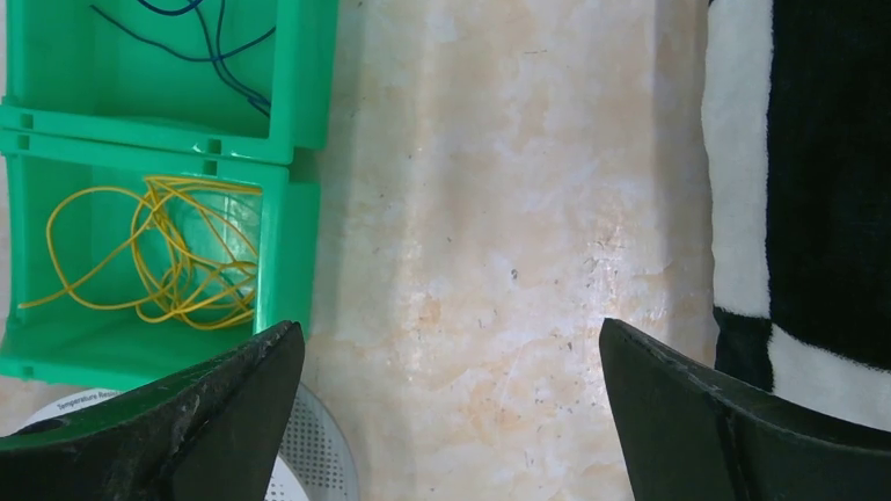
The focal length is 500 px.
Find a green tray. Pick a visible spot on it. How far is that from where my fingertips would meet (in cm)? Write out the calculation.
Where the fingertips would meet: pixel (450, 327), depth ≈ 14.9 cm
Green tray: pixel (100, 87), depth ≈ 29.7 cm
Ahead = object depth - fingertip depth = 29.7 - 14.9 = 14.8 cm
Right of the fingertips ≈ -21.4 cm
Down from the fingertips ≈ -12.3 cm
Straight-line distance = sqrt(ahead^2 + right^2 + down^2) = sqrt(14.8^2 + (-21.4)^2 + (-12.3)^2) = 28.8 cm
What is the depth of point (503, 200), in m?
0.299
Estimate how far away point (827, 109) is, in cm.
17.6
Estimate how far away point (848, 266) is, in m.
0.175
